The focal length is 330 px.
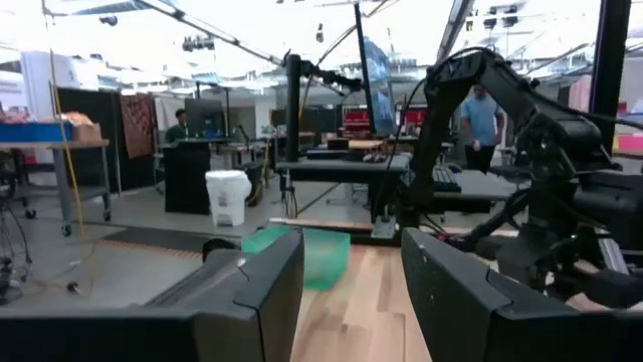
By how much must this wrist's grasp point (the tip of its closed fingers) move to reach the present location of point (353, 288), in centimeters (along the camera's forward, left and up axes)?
(45.2, -4.0, -16.0)

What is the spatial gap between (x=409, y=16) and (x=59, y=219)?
16.653ft

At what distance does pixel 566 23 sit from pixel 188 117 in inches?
206.42

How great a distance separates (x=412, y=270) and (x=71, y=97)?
200.82 inches

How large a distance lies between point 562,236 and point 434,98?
1.051ft

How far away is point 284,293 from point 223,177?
12.164ft

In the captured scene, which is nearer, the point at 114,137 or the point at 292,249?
the point at 292,249

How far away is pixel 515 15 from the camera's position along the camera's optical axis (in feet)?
14.32

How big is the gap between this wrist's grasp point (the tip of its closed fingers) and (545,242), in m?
0.40

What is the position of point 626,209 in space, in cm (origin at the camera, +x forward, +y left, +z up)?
(33.5, -31.4, -2.7)

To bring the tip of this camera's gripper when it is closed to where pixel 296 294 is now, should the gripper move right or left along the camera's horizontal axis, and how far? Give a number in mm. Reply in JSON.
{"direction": "left", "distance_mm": 18}

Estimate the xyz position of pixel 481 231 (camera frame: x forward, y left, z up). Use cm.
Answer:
(71.0, -34.5, -10.5)

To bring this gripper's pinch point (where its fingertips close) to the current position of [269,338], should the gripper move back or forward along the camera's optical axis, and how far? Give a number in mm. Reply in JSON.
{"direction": "back", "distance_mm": 45}

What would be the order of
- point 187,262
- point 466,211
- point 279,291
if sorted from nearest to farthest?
point 279,291
point 466,211
point 187,262

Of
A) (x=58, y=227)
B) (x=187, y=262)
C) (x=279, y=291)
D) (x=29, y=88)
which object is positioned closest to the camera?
(x=279, y=291)

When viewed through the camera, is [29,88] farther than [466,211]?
Yes

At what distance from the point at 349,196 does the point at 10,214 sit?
164.64 inches

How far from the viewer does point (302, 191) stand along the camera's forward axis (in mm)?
4867

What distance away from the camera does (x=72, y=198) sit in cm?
381.1

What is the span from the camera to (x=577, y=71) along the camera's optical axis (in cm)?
452.3

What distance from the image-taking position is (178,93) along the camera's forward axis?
17.085ft

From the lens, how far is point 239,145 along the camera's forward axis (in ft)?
16.15

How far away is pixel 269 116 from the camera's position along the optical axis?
5.37 m

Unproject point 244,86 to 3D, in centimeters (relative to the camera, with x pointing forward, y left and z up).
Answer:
(520.6, 127.7, 155.4)

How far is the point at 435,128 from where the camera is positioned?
638 mm

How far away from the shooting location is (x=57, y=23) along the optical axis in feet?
14.77

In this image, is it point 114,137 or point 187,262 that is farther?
point 114,137
